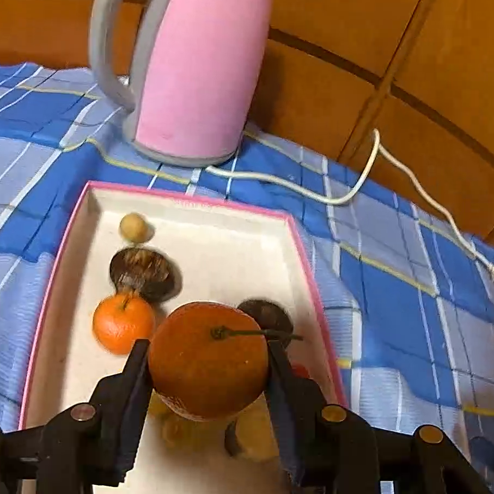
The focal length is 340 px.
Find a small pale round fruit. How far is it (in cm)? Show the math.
Position in the image: (135, 228)
Edge pixels: (123, 217), (146, 241)
Size in the image = sqrt((146 - 123)**2 + (241 - 217)**2) = 33 px
Physical size ~ 2.7 cm
Depth = focal length * physical size / size in the image = 340 * 2.7 / 33 = 27.8 cm
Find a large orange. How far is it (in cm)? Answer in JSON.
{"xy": [207, 359], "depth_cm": 9.4}
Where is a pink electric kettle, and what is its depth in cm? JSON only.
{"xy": [192, 66], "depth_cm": 27.9}
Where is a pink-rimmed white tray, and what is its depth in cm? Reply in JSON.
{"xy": [209, 235], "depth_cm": 29.8}
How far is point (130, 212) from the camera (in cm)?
28.6
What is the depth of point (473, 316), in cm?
35.5
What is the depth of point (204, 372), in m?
0.093
